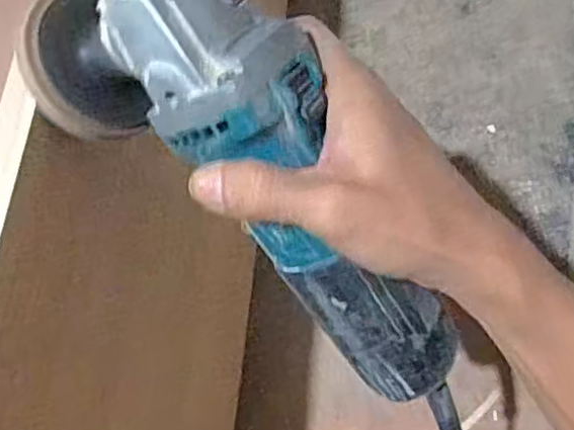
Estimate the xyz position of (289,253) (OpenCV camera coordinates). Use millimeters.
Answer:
(2, 17, 301)

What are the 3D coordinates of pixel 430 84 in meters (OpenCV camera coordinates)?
(0.158, -0.143, 0.686)

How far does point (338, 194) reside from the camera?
26.0 cm

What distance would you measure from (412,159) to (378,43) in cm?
47.8

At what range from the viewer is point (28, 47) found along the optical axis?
304 mm

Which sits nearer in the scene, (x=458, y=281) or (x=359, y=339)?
(x=458, y=281)

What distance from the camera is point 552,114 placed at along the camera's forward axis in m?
0.664

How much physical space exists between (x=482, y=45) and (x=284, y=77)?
504mm

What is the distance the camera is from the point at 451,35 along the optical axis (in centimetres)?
70.5

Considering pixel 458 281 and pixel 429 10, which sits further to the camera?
pixel 429 10

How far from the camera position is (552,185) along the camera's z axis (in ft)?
2.104

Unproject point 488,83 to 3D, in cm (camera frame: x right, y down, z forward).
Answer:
(22.2, -14.5, 68.3)

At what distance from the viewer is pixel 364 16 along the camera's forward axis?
0.731 metres

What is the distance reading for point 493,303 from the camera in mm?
277

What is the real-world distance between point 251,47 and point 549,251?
47.3 cm

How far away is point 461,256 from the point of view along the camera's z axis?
26.8cm

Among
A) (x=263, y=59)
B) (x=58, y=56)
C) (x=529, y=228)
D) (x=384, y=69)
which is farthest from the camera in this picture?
(x=384, y=69)

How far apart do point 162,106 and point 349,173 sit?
0.084 metres

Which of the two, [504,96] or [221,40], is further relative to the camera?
[504,96]

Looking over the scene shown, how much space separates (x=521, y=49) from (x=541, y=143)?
11.4 cm

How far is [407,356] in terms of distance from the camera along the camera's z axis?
12.69 inches

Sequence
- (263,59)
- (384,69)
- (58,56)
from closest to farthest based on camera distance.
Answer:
(263,59)
(58,56)
(384,69)

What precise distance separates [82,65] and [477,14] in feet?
1.750
